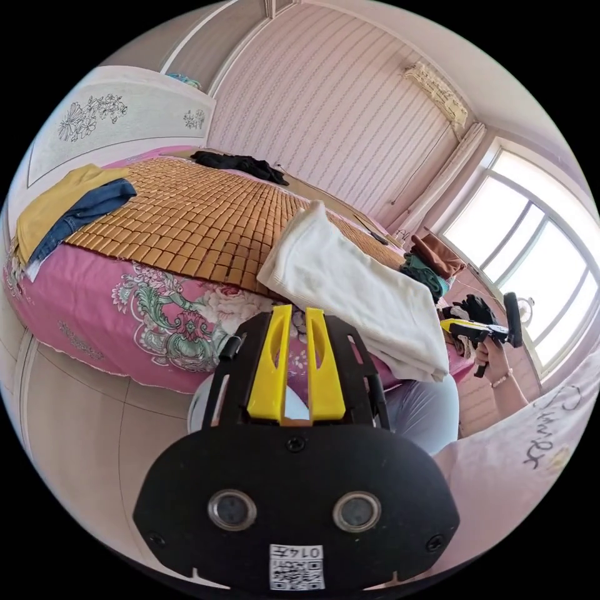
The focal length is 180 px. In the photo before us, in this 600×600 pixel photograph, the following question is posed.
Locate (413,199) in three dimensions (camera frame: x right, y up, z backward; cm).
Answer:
(162.0, 155.2, -198.3)

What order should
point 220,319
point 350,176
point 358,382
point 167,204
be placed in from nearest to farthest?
point 358,382 < point 220,319 < point 167,204 < point 350,176

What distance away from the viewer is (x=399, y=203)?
2.053 metres

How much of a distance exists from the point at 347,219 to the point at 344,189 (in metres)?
1.116

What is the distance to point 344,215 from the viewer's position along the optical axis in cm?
128.2

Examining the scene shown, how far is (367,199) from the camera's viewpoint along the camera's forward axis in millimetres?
2045

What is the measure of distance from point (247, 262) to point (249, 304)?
0.103m

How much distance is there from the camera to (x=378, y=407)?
2.44 inches

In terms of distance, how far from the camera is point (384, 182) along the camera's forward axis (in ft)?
6.046

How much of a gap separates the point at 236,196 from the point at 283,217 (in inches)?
8.06

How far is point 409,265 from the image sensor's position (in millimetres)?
837

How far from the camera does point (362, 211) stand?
2.178 m

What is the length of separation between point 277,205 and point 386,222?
7.396 feet

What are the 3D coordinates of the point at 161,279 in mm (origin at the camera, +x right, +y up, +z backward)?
(-228, 44, -228)

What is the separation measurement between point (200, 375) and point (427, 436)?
0.577m

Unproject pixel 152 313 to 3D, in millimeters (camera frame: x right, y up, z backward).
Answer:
(-219, -11, -202)

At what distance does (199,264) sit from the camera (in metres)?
0.281

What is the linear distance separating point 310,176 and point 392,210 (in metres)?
1.277

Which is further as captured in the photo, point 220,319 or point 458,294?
point 458,294

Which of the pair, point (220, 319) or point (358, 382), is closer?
point (358, 382)

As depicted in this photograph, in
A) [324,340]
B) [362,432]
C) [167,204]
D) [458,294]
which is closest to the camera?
[362,432]

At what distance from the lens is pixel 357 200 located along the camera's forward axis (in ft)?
6.763
